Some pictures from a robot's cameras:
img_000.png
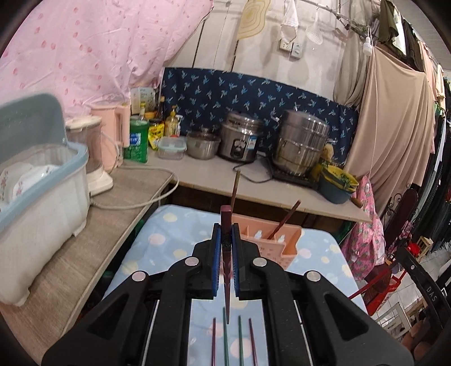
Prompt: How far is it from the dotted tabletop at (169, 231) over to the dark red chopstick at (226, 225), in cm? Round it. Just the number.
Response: 41

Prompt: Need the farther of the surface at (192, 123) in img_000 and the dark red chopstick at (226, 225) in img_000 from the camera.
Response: surface at (192, 123) in img_000

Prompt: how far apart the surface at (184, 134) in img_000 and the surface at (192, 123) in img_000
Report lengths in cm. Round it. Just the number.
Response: 11

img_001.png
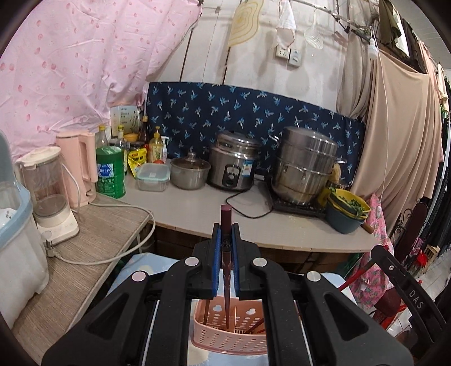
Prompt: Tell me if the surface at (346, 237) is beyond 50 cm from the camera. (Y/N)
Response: Y

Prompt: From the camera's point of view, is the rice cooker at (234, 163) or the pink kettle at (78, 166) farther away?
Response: rice cooker

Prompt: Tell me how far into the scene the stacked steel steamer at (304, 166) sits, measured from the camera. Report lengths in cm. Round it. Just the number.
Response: 65

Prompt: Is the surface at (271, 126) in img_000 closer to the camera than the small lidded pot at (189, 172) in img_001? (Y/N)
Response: N

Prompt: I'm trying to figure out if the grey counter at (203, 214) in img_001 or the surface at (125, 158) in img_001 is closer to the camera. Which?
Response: grey counter at (203, 214) in img_001

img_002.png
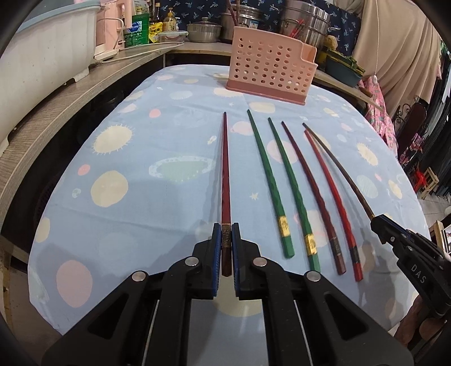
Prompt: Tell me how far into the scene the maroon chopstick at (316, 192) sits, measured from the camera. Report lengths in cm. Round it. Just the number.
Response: 18

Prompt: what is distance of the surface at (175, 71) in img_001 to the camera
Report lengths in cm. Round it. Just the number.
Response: 95

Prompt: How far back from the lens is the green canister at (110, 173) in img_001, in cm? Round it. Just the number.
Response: 52

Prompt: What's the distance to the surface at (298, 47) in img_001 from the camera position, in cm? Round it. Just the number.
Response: 83

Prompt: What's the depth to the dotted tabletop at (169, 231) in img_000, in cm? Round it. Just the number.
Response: 47

